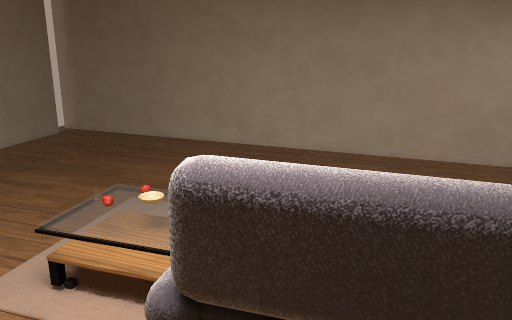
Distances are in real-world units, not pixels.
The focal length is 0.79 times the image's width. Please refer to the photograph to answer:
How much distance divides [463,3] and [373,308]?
5.386 m

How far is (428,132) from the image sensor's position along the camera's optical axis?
19.350 ft

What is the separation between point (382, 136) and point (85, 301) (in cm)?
477.5

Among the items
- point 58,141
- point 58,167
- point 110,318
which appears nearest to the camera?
point 110,318

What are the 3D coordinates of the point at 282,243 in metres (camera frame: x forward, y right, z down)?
(1.268, 0.083, 0.260)

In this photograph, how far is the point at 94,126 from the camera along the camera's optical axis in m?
7.504

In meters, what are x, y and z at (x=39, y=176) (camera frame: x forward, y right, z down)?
(4.940, -2.630, 0.200)

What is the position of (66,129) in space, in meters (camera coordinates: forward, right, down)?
(7.587, -3.535, -0.569)

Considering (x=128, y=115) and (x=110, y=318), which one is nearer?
(x=110, y=318)

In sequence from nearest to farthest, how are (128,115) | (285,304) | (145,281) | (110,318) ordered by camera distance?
1. (285,304)
2. (110,318)
3. (145,281)
4. (128,115)

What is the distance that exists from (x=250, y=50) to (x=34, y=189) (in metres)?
3.609

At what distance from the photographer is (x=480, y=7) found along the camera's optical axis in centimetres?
532.1

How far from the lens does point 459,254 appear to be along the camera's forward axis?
1123 millimetres

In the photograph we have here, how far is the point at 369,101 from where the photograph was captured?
6018 mm

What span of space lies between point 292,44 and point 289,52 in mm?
124

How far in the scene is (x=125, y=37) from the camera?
22.521ft

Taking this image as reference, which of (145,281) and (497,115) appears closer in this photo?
(145,281)

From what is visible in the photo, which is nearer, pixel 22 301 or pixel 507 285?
pixel 507 285

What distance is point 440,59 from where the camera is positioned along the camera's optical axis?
18.405 feet

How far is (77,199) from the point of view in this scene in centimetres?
424.6

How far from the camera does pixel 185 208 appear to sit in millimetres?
1339

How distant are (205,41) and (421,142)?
3.659 m

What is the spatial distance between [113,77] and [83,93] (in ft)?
2.385
